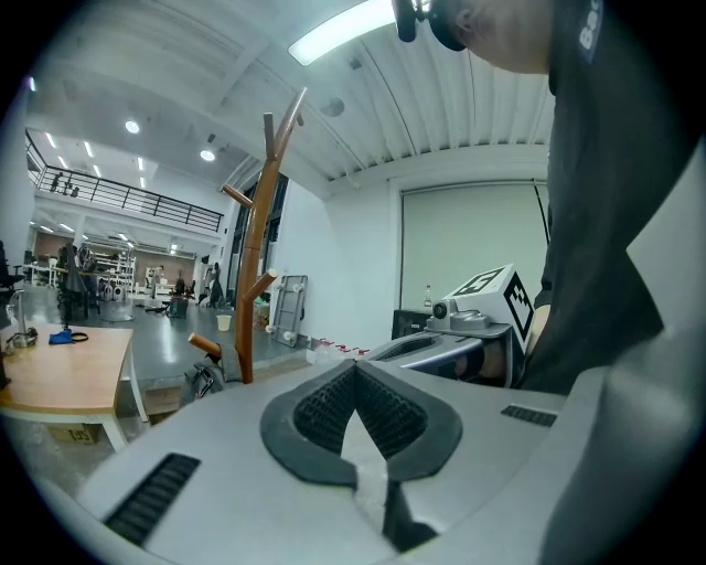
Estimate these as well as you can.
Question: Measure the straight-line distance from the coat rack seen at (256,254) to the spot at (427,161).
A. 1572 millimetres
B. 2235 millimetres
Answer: B

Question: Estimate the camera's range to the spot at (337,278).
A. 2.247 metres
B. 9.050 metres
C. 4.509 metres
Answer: A

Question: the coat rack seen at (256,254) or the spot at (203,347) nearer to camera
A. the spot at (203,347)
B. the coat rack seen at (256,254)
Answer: A

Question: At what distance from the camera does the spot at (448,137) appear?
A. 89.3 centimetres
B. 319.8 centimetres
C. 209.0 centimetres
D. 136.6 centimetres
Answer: D

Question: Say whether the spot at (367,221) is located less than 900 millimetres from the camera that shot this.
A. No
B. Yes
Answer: A

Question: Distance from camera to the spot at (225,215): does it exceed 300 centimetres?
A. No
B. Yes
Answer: B

